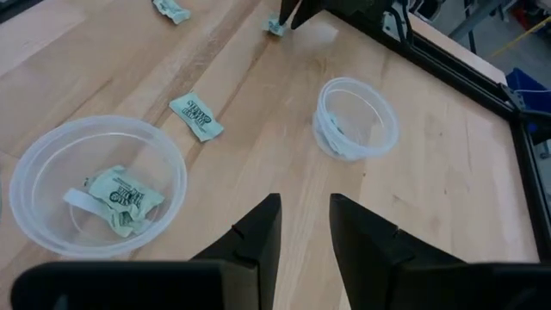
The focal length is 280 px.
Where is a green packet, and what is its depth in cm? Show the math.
Location: (115, 189)
Edge pixels: (99, 175), (148, 210)
Span in pixels = sqrt((148 - 99)**2 + (210 - 175)**2) = 60 px
Physical span ~ 5.0 cm
Distance = focal length * physical span / span in pixels = 280 * 5.0 / 60 = 23.3 cm
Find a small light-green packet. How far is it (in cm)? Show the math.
Location: (188, 107)
Edge pixels: (179, 97), (215, 136)
Span in pixels = sqrt((215 - 179)**2 + (136 - 97)**2) = 53 px
Physical span ~ 5.9 cm
Distance = focal length * physical span / span in pixels = 280 * 5.9 / 53 = 31.2 cm
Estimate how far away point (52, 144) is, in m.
0.193
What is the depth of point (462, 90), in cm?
54.5
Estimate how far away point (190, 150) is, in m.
0.286
